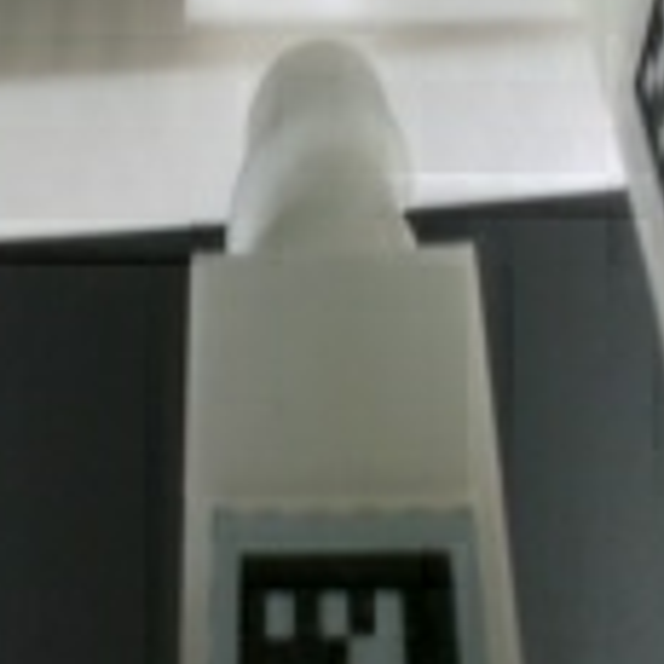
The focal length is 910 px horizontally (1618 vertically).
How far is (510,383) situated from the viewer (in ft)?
0.80

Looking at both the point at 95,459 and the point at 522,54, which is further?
the point at 95,459

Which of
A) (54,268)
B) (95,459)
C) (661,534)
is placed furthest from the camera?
(661,534)

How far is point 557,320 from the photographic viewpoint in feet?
0.78

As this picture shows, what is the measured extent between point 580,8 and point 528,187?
0.02 m

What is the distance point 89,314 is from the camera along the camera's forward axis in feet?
0.73

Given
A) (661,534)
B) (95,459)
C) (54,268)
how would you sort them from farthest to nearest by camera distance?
(661,534) → (95,459) → (54,268)

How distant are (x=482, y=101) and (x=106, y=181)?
70mm

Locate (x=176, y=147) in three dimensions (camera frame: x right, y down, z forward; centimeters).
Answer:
(-2.9, -1.9, 16.9)

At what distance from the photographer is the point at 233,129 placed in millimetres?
169

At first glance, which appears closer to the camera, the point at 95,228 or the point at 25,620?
the point at 95,228

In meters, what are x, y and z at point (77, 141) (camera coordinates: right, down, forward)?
(-0.046, -0.020, 0.166)

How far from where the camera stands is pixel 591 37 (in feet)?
0.54

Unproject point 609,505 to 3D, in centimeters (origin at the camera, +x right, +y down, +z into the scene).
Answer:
(8.0, 2.8, 26.8)

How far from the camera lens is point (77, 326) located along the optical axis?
223mm

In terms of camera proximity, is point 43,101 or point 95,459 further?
point 95,459

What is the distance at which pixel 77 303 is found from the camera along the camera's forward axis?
221 mm

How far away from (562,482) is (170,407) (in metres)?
0.11

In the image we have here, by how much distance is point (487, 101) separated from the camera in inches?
6.73

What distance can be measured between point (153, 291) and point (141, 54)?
0.06 metres

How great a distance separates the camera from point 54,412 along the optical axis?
0.23 meters

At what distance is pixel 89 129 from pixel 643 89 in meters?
0.09

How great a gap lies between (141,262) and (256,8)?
0.07m
